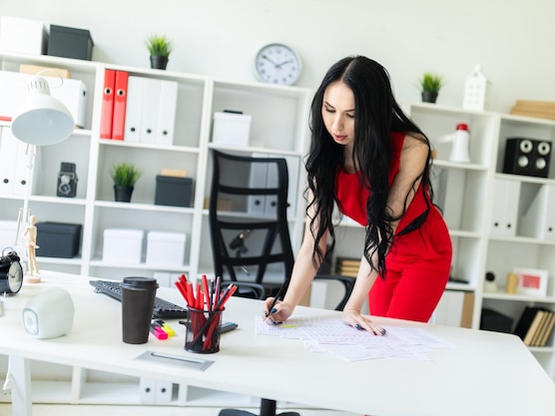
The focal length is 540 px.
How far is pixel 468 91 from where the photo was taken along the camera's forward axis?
329 cm

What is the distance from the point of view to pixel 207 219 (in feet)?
10.6

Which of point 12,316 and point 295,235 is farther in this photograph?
point 295,235

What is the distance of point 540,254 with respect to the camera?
3.60m

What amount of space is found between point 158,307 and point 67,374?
210 cm

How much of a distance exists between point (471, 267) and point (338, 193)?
5.95ft

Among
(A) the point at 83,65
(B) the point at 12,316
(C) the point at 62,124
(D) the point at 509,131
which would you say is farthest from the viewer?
(D) the point at 509,131

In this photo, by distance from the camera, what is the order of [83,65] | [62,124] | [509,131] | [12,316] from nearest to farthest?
[12,316] < [62,124] < [83,65] < [509,131]

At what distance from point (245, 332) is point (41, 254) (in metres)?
1.96

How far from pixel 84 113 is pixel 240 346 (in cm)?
231

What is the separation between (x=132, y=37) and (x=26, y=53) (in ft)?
1.99

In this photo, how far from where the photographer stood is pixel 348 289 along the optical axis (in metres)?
2.37

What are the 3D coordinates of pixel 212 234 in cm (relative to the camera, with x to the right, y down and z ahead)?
(-30, 12, 246)

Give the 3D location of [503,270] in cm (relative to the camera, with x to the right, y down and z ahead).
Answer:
(152, 42, 361)

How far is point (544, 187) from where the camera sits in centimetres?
329

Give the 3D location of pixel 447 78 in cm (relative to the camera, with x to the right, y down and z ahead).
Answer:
(110, -84, 348)

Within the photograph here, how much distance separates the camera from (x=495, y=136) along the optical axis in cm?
319

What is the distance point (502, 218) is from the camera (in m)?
3.26

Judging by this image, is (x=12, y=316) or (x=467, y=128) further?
(x=467, y=128)

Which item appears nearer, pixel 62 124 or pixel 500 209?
pixel 62 124

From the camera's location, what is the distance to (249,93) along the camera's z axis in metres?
3.32

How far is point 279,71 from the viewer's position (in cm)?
325

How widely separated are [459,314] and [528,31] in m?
1.91
